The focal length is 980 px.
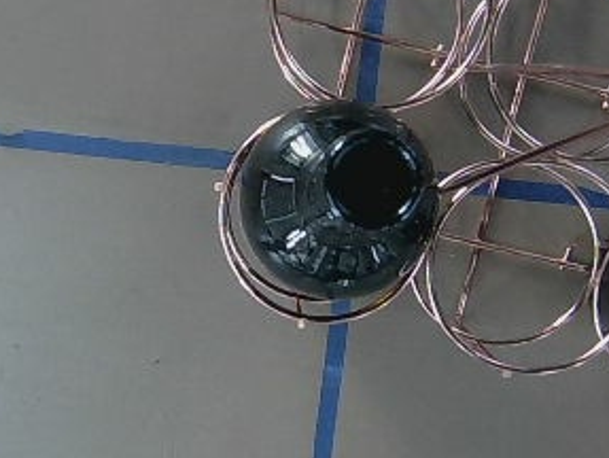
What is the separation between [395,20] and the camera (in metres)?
0.501

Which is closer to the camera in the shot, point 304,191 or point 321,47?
point 304,191

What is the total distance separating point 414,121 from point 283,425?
172 mm

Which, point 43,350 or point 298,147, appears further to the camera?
point 43,350

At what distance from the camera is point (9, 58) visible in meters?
0.497

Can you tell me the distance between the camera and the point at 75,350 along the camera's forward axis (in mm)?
510

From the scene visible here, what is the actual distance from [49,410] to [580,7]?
0.342m

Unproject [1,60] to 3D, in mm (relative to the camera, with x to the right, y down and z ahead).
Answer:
(-155, -87, 497)

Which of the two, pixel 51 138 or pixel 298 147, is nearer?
pixel 298 147

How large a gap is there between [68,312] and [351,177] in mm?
296

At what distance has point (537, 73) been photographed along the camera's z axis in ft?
1.637

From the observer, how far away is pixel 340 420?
51.6 centimetres

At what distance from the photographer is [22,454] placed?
1.686 ft

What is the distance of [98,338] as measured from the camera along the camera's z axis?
51.0 centimetres

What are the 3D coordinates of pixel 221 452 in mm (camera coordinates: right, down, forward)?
(-44, 119, 516)

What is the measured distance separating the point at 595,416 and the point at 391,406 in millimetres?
106

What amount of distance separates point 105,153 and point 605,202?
256 mm

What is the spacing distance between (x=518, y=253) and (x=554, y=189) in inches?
1.47

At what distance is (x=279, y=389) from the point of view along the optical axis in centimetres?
51.4

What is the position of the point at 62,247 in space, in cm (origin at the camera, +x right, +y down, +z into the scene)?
(-12.6, 0.9, 50.5)

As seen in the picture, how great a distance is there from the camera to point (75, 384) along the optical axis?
1.678ft
